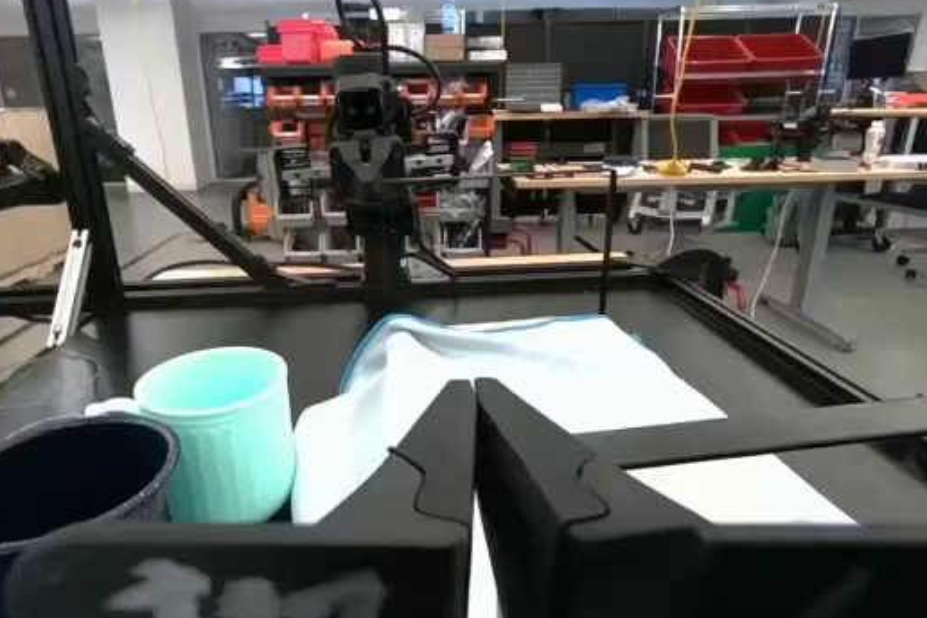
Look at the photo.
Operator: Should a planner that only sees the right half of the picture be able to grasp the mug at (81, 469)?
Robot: no
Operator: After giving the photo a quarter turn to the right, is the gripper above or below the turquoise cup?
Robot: below
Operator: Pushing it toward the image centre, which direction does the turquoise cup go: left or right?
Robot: right
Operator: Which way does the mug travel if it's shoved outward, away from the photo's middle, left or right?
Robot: left
